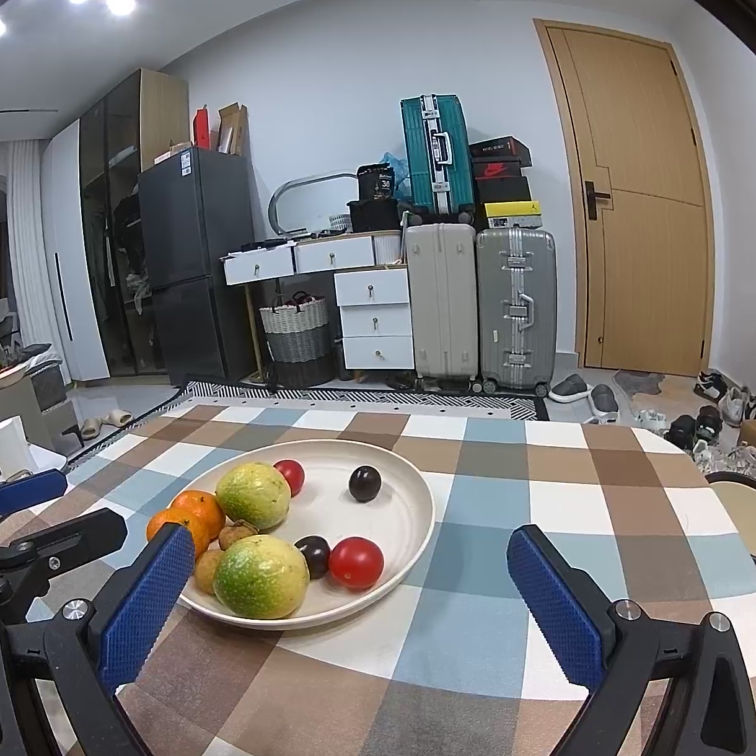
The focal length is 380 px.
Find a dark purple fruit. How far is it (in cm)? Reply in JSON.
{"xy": [314, 547], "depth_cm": 21.8}
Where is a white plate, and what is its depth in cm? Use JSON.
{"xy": [400, 516], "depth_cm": 26.6}
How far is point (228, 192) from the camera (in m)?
1.860
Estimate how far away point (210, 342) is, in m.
2.052
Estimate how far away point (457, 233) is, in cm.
139.8
